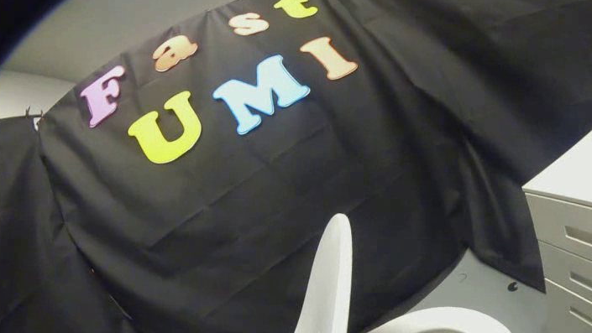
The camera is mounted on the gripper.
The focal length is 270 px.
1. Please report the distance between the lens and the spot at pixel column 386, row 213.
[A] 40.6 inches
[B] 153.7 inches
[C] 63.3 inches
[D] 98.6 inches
A
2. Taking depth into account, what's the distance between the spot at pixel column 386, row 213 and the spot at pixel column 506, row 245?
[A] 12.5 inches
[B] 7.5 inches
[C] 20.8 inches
C
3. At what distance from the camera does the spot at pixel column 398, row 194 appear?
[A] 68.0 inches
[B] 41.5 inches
B
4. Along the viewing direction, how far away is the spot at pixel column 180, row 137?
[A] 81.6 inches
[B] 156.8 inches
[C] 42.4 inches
C
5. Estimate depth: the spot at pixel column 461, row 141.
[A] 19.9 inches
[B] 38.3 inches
B
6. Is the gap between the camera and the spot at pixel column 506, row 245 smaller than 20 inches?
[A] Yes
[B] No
B
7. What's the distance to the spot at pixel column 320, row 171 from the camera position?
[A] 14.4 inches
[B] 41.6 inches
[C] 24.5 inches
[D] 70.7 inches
B
